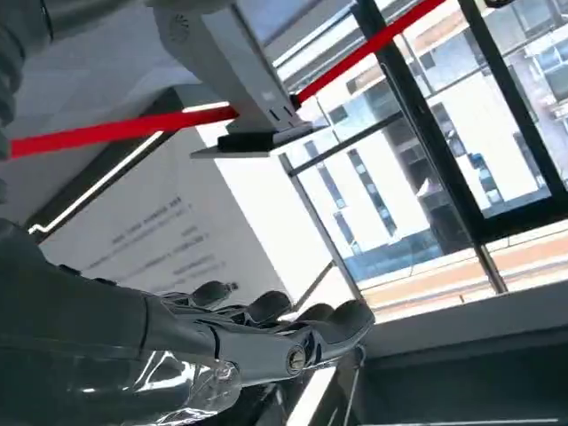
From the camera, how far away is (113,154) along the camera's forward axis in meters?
3.677

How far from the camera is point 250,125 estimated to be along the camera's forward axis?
1230 millimetres

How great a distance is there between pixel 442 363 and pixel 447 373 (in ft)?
0.275

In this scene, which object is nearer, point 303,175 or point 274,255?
point 274,255

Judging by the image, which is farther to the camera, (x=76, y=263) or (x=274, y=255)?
(x=76, y=263)

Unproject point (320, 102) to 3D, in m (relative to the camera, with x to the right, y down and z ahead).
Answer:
(0.367, -1.121, 3.914)

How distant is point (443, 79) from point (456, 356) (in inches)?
91.73

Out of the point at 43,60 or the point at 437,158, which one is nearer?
the point at 43,60

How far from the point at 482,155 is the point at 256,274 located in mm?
2154

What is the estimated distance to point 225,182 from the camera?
10.251 ft

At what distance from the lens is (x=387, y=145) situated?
3711 mm

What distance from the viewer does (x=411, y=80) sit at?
127.16 inches

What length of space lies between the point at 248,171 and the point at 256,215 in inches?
17.32

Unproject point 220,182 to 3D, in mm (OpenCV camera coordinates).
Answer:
(-526, -252, 3145)

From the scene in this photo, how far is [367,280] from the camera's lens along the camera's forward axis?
4.222 metres

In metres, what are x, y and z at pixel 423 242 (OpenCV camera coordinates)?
(1.372, 0.294, 3.837)

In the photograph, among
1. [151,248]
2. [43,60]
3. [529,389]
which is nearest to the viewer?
[43,60]

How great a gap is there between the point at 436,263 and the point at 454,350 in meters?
0.887

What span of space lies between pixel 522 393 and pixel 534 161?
1778 millimetres

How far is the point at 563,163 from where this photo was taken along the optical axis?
9.888 feet

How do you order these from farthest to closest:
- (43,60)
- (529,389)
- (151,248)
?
(151,248) → (529,389) → (43,60)

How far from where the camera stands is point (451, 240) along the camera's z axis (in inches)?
146.33

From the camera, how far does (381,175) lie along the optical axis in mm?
3830
